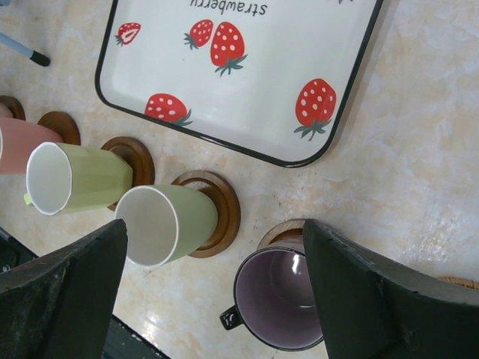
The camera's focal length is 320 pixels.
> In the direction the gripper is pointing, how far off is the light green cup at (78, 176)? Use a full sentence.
The gripper's remaining advance to be level with the light green cup at (78, 176) is 15.5 centimeters.
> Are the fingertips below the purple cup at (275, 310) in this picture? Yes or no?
No.
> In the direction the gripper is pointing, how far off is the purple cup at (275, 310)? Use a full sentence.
The gripper's remaining advance to be level with the purple cup at (275, 310) is 3.0 centimeters.
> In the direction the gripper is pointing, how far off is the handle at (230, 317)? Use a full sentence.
The gripper's remaining advance to be level with the handle at (230, 317) is 1.9 centimeters.
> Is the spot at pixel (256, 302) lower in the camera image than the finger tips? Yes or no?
Yes.
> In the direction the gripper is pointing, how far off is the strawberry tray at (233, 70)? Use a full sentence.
The gripper's remaining advance to be level with the strawberry tray at (233, 70) is 27.5 centimeters.
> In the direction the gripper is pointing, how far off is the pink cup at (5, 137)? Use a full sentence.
The gripper's remaining advance to be level with the pink cup at (5, 137) is 24.0 centimeters.
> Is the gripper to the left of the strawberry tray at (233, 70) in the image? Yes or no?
yes
